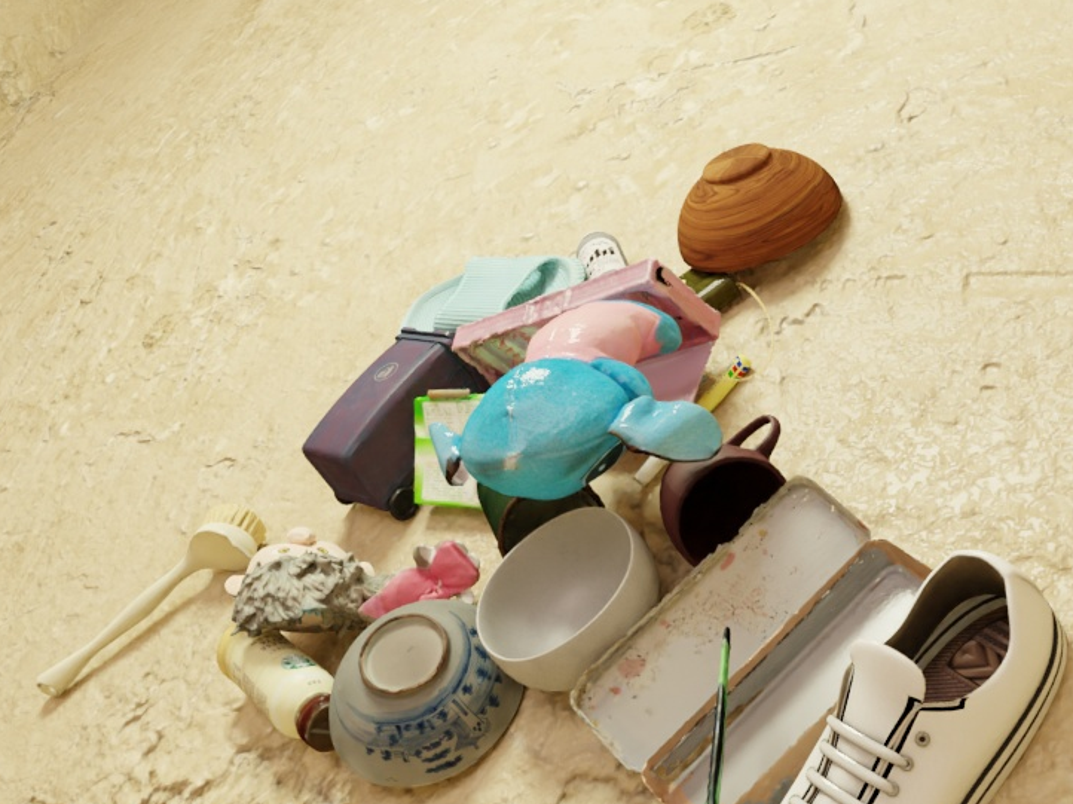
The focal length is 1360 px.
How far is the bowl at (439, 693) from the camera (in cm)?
97.2
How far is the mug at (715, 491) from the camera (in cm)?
94.8
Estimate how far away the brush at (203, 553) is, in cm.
128.0
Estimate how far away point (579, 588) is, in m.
0.915
